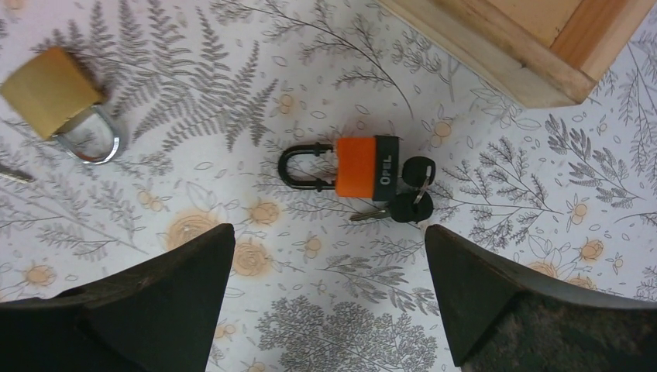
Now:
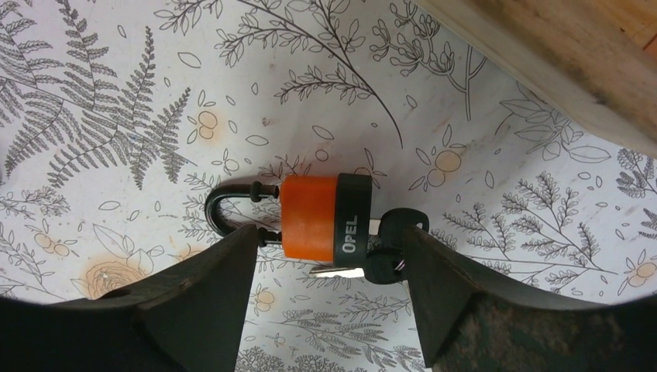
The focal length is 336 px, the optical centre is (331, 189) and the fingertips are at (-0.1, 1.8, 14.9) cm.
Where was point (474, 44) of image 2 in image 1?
[451, 51]
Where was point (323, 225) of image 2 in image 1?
[366, 169]
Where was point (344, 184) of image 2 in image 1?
[381, 139]
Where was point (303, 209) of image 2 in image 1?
[352, 158]
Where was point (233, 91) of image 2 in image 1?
[305, 81]
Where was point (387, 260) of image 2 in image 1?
[408, 200]
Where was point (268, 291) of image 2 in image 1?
[316, 238]
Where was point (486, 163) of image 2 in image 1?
[466, 130]
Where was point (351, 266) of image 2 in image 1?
[382, 210]
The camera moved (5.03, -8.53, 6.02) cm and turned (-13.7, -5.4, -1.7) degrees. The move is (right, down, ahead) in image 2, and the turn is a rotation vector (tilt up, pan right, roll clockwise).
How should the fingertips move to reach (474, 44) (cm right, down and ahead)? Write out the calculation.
Match in image 1: (451, 51)
Lens distortion: small
Without the rotation = (451, 51) rotated by (13.7, 5.4, 1.7) degrees = (515, -60)
Shift in y = -60 − 44 = -104 px
Pixels from centre = -60 − 189 = -249 px
Depth = (focal length × move down − pixels from centre × move ahead) ÷ shift = (336 × (-8.53) − (-249) × 6.02) ÷ (-104) = (-2866.08 − (-1498.98)) ÷ (-104) = -1367.1 ÷ (-104) = 13.1 cm
Right of the camera = (x − centre x) × depth ÷ focal length = (474 − 331) × 13.1 ÷ 336 = 5.6 cm
Down from the camera = (y − centre y) × depth ÷ focal length = (44 − 189) × 13.1 ÷ 336 = -5.7 cm
Offset = (right, down, depth) − fingertips = (5.6, -5.7, 13.1) − (-0.1, 1.8, 14.9) = (5.7, -7.5, -1.8) cm
Between the fingers? no
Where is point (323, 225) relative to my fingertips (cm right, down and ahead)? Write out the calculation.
Match in image 1: (366, 169)
Lens distortion: small
Without the rotation = (366, 169) rotated by (13.7, 5.4, 1.7) degrees = (403, 86)
Shift in y = 86 − 225 = -139 px
Pixels from centre = 86 − 189 = -103 px
Depth = (focal length × move down − pixels from centre × move ahead) ÷ shift = (336 × (-8.53) − (-103) × 6.02) ÷ (-139) = (-2866.08 − (-620.06)) ÷ (-139) = -2246.02 ÷ (-139) = 16.2 cm
Right of the camera = (x − centre x) × depth ÷ focal length = (323 − 331) × 16.2 ÷ 336 = -0.4 cm
Down from the camera = (y − centre y) × depth ÷ focal length = (225 − 189) × 16.2 ÷ 336 = 1.7 cm
Offset = (right, down, depth) − fingertips = (-0.4, 1.7, 16.2) − (-0.1, 1.8, 14.9) = (-0.3, -0.1, 1.3) cm
Between the fingers? maybe
